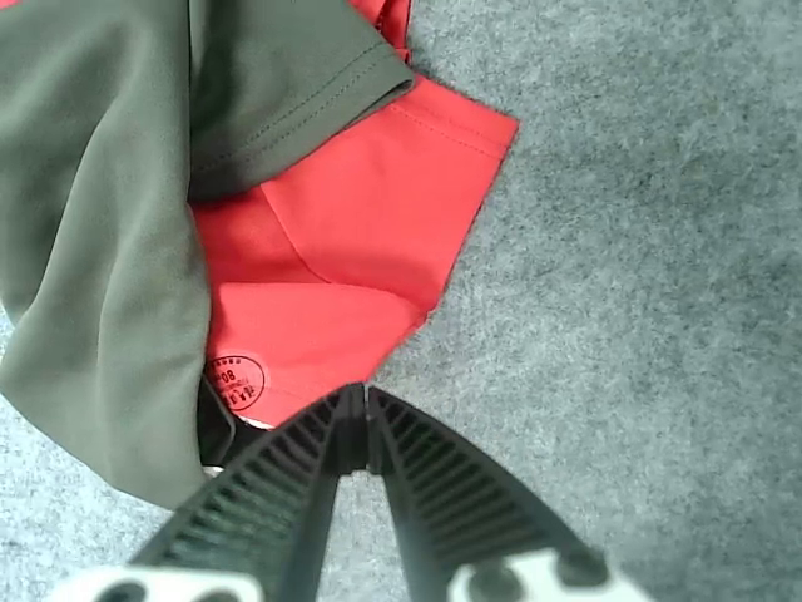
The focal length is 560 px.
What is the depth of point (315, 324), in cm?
20.4
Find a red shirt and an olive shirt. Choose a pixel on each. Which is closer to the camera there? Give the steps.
Red shirt: at (364, 225), depth: about 23.6 cm
Olive shirt: at (113, 190), depth: about 20.2 cm
Comparison: 20.2 < 23.6
Closer: olive shirt
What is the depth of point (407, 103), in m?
0.232
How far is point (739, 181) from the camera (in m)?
0.228
